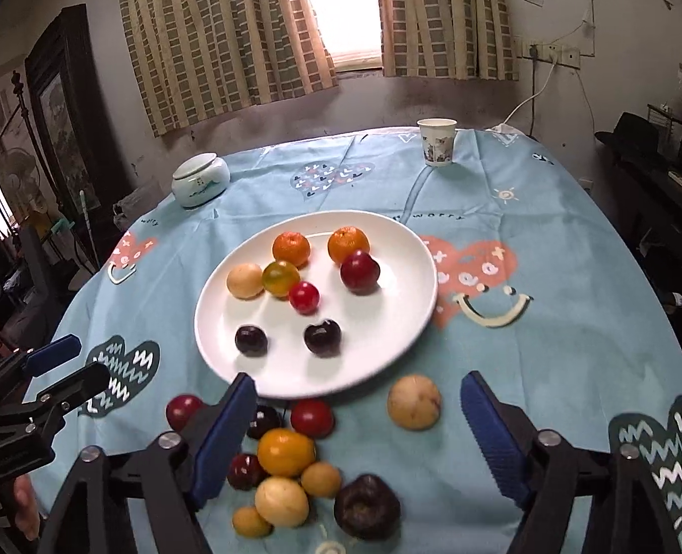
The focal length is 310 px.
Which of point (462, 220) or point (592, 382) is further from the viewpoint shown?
point (462, 220)

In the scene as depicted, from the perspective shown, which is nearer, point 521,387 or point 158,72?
point 521,387

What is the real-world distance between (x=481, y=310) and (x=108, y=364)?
0.466m

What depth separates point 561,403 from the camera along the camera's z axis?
187mm

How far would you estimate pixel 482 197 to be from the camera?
41.5cm

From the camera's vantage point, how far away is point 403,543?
0.146 m

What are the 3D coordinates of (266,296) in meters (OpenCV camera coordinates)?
(-0.085, 0.021, 0.347)

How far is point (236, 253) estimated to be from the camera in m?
0.377

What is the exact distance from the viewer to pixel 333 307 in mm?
315

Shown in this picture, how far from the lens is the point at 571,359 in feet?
0.689

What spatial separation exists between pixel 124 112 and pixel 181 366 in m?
1.638

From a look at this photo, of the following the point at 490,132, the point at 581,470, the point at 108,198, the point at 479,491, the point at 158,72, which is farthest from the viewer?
the point at 108,198

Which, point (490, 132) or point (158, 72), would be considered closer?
point (490, 132)

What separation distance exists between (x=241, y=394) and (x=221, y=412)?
0.014 m

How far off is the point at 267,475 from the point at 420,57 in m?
1.122

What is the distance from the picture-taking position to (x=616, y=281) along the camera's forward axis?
0.813ft

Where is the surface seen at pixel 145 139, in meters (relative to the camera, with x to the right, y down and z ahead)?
(-1.034, -0.733, 1.275)

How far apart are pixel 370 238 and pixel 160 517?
351 mm

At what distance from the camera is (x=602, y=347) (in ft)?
0.671

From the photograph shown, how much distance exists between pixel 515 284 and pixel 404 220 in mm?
179

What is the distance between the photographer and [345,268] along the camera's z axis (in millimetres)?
310

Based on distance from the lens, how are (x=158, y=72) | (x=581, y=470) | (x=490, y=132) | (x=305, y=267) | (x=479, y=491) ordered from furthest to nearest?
(x=158, y=72) > (x=490, y=132) > (x=305, y=267) > (x=479, y=491) > (x=581, y=470)

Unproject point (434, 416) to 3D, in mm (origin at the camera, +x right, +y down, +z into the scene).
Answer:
(66, 100, 198)
